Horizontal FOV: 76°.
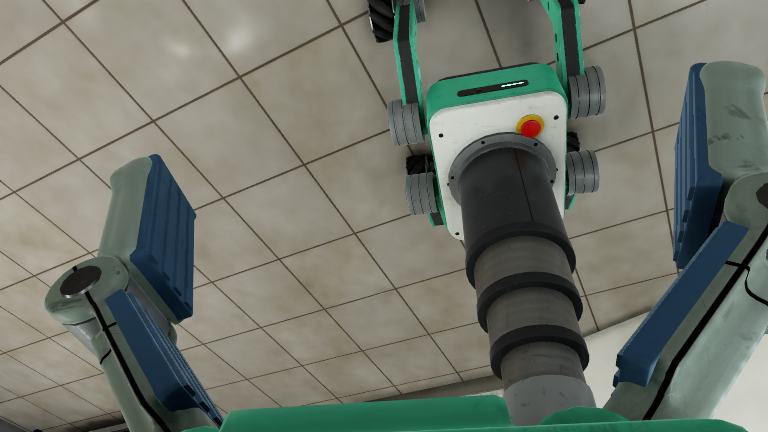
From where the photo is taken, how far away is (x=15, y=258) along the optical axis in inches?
69.52

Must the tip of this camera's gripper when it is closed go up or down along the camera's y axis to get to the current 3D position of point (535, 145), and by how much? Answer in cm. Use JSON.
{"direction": "up", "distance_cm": 10.7}

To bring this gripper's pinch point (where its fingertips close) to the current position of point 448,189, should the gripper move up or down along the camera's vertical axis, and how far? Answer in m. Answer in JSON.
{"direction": "up", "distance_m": 0.034}

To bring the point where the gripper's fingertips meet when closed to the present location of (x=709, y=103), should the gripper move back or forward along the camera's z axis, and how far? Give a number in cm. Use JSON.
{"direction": "back", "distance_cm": 3.1}

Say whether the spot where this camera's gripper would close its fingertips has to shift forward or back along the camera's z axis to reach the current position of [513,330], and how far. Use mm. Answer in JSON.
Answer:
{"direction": "forward", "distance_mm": 483}

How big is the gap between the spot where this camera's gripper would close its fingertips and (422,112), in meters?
0.826

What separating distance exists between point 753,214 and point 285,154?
4.536ft

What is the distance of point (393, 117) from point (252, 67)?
0.495 meters

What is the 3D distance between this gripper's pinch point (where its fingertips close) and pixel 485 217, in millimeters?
644

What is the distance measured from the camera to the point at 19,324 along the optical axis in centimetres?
204.3

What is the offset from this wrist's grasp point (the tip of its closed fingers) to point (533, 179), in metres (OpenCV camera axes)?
(0.235, -0.042, 0.669)

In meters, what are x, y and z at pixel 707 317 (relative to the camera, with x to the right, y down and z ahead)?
(0.041, 0.013, 0.062)

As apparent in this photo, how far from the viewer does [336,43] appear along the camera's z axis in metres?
1.179

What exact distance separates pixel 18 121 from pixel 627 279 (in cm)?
193.1

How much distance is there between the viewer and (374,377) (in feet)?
7.123

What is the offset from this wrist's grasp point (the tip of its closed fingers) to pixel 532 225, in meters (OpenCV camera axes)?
(0.206, 0.030, 0.576)

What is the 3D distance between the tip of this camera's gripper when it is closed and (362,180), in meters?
1.328

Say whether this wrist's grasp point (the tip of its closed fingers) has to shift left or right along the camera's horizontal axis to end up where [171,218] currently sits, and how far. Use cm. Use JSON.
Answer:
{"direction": "left", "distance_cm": 5.8}

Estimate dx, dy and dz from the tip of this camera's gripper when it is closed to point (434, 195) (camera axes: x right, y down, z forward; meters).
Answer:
(0.101, -0.027, 0.915)

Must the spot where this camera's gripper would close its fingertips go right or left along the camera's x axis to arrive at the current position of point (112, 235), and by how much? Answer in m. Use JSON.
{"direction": "left", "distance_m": 0.064}
